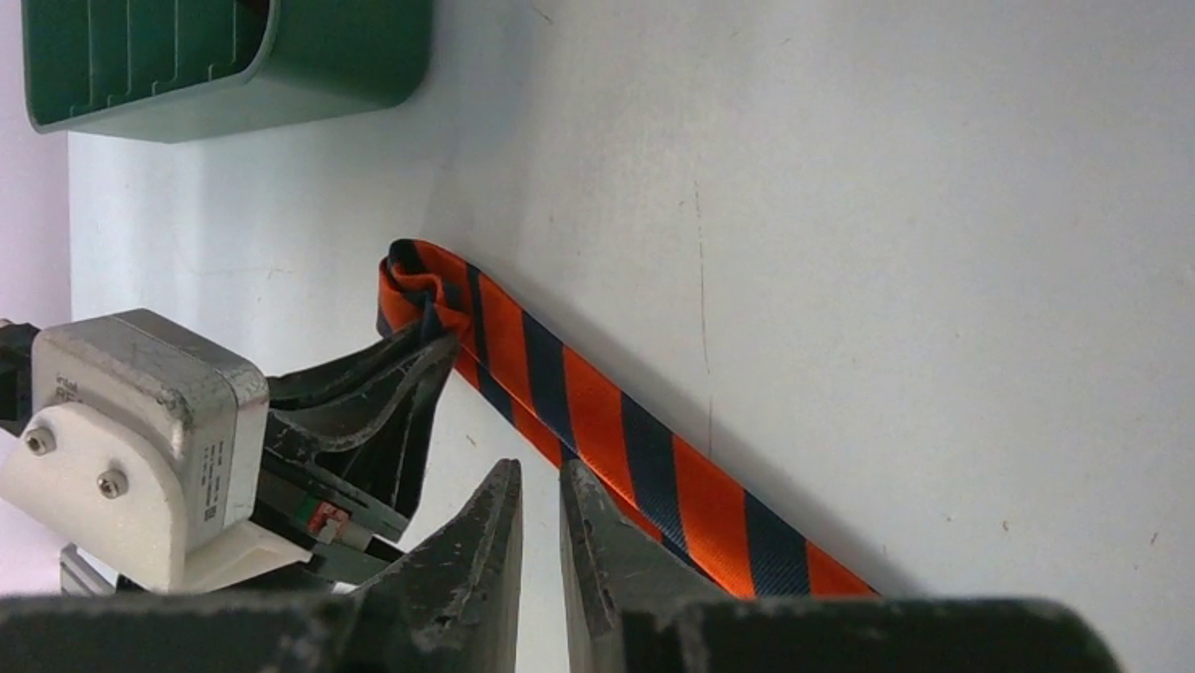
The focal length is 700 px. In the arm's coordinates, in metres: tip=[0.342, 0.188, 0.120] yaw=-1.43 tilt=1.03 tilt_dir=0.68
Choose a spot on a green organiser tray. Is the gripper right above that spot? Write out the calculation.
Green organiser tray: at (271, 52)
Spot straight below the gripper: (759, 425)
Gap right in the image ≈ -0.154 m
Gap up in the image ≈ 0.139 m
Image right, in the arm's axes = (cos(yaw), sin(yaw)) = (cos(-1.43), sin(-1.43)) = (0.140, -0.990)
Image up, in the arm's axes = (-sin(yaw), cos(yaw)) = (0.990, 0.140)
Move = gap right × image right + gap up × image up = -0.154 × (0.140, -0.990) + 0.139 × (0.990, 0.140) = (0.116, 0.172) m
Target = tip + move = (0.342, 0.188) + (0.116, 0.172) = (0.458, 0.360) m
Distance to move = √(0.116² + 0.172²) = 0.207 m
Lined up (within 0.02 m)? 0.207 ≥ 0.02, so no
